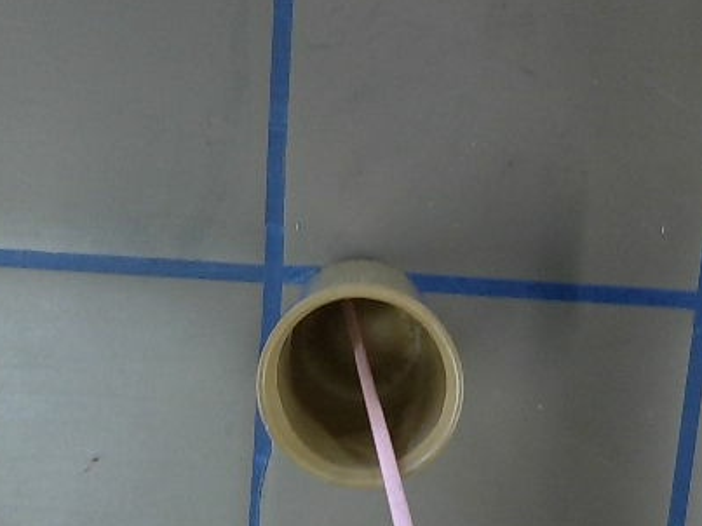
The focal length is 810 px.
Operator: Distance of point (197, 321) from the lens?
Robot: About 17.5 inches
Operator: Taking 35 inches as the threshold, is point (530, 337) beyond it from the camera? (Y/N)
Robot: N
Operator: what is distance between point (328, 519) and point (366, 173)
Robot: About 7.7 inches
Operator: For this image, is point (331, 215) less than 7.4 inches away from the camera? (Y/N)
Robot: N
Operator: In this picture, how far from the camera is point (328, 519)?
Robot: About 17.8 inches
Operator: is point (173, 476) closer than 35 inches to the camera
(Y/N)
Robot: Y
